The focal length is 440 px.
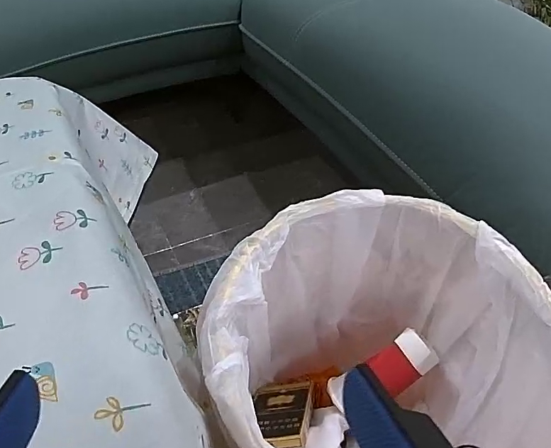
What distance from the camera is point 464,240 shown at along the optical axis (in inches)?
12.28

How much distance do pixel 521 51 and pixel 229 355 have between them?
27.42 inches

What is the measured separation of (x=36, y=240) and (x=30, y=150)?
0.092 m

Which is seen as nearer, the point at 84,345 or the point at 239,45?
the point at 84,345

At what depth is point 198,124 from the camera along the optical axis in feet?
3.564

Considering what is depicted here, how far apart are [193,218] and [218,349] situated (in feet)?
2.158

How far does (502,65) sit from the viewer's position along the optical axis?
55.9cm

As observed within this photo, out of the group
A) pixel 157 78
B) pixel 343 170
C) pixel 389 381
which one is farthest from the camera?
pixel 343 170

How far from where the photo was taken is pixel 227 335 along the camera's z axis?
21.1 cm

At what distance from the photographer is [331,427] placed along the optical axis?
31.5cm

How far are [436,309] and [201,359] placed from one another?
228 millimetres

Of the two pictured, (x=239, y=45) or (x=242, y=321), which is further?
(x=239, y=45)

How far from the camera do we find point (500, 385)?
0.293 metres

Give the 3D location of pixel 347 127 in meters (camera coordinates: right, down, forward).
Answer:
(0.106, -0.138, 0.615)

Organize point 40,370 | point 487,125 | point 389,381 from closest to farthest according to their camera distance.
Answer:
point 40,370, point 389,381, point 487,125

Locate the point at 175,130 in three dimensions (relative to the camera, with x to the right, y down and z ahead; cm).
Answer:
(-24.5, -23.6, 105.8)

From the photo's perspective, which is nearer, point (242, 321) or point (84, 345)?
point (84, 345)

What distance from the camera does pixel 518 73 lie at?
0.552m

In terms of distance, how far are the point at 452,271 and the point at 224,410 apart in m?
0.222

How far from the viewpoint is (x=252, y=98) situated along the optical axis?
1183mm

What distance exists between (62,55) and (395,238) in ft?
2.212

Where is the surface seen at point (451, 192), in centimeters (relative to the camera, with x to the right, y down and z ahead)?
(20.4, -3.7, 47.4)

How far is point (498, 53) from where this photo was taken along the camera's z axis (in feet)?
1.919
